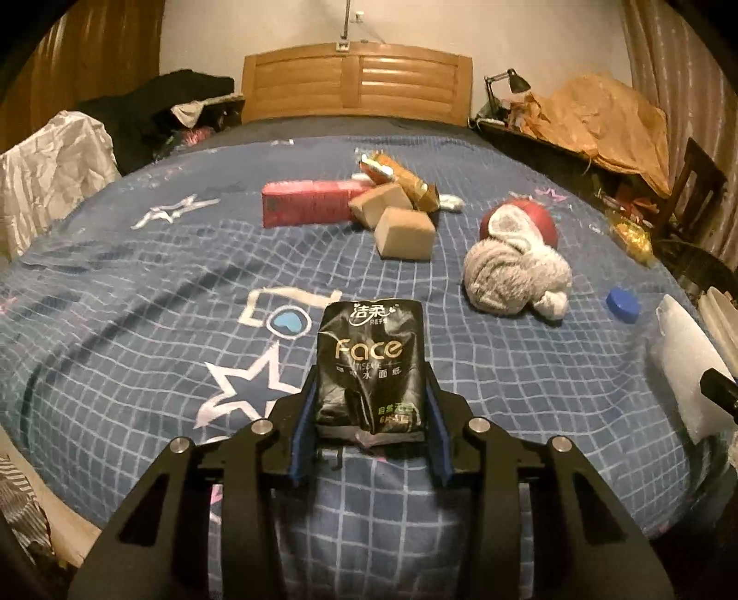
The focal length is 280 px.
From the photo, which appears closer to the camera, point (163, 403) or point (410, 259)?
point (163, 403)

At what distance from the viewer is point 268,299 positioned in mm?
186

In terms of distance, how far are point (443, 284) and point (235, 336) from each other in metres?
0.156

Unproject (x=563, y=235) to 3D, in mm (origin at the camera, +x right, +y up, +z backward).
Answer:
(251, 90, -302)

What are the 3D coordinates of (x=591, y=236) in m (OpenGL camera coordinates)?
(0.329, 0.102, -0.321)

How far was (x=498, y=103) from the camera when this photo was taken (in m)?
1.379

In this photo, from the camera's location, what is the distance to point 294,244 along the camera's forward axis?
246 millimetres

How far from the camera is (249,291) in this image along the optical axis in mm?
190

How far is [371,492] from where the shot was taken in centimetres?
9.0

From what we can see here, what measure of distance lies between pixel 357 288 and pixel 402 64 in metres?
1.858

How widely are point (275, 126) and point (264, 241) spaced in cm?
132.0

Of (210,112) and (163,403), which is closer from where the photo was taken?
(163,403)

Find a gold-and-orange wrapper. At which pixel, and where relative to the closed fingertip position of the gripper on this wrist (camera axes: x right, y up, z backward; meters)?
(405, 178), offset (0.035, 0.168, -0.148)

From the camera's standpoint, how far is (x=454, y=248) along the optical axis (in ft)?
0.870

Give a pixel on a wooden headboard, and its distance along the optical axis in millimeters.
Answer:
[358,84], 1390 millimeters

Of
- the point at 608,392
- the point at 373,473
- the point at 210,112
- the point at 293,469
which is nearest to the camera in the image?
the point at 293,469

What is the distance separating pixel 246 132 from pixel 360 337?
143.0 centimetres

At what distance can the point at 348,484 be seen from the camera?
92mm

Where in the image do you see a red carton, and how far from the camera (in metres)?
[308,203], 0.273 metres

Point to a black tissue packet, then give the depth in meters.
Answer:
(371, 364), 0.111 meters

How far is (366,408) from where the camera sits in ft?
0.334
